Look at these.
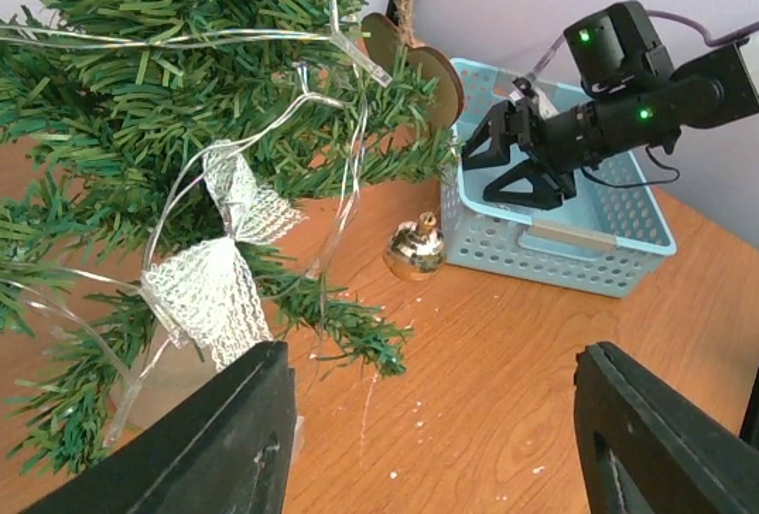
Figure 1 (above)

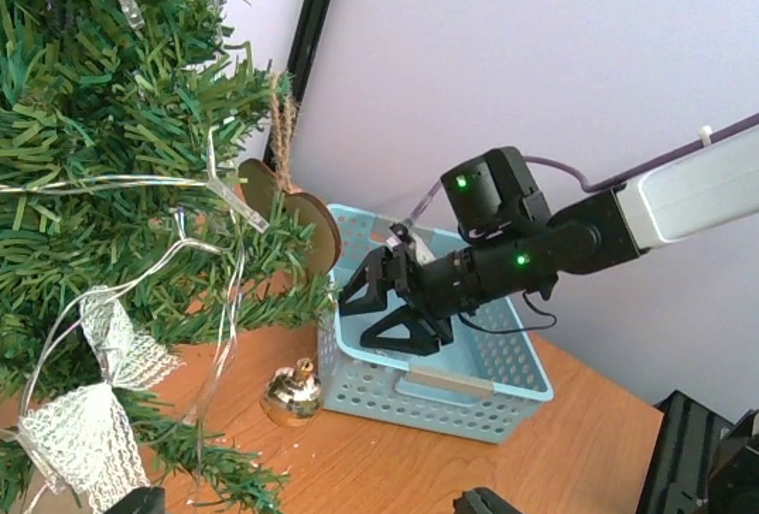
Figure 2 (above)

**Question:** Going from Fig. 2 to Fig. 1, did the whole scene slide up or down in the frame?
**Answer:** up

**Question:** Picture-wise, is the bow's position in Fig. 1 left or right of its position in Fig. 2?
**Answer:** right

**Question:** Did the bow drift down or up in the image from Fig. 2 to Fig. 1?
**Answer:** up

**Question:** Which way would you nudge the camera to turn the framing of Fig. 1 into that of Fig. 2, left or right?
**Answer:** right

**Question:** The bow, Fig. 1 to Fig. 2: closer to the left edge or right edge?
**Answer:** left edge

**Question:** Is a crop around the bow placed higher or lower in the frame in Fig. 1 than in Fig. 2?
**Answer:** higher

